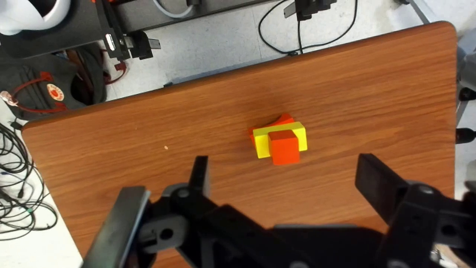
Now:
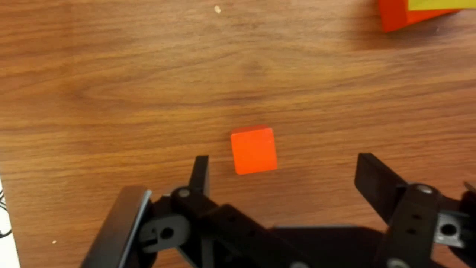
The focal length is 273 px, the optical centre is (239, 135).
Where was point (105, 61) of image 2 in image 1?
[114, 179]
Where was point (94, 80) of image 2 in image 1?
[110, 188]
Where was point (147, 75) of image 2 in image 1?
[137, 182]
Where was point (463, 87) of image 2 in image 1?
[303, 167]
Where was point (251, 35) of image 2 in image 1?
[186, 157]
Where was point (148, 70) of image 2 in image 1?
[137, 180]
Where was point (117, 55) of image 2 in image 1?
[120, 175]
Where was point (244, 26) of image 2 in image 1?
[182, 153]
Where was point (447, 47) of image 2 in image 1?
hidden
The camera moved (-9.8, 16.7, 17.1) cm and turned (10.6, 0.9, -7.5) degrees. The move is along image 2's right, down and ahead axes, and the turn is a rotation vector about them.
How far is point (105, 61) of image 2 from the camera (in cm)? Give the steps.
Same point in image 1: (114, 179)
Lens distortion: small
Corrected for the turn = (114, 179) rotated by (-10.6, -0.9, 7.5) degrees = (95, 215)
Disparity in y = 215 - 61 = 154 px
Pixels from centre = 215 - 135 = 80 px
Depth = (focal length * move down - pixels from centre * move ahead) / disparity = (273 * 16.7 - 80 * 17.1) / 154 = (4559.1 - 1368) / 154 = 3191.1 / 154 = 20.7 cm
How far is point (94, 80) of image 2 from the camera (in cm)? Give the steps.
Same point in image 1: (110, 188)
Lens distortion: small
Corrected for the turn = (110, 188) rotated by (-10.6, -0.9, 7.5) degrees = (89, 224)
Disparity in y = 224 - 80 = 144 px
Pixels from centre = 224 - 135 = 89 px
Depth = (focal length * move down - pixels from centre * move ahead) / disparity = (273 * 16.7 - 89 * 17.1) / 144 = (4559.1 - 1521.9) / 144 = 3037.2 / 144 = 21.1 cm
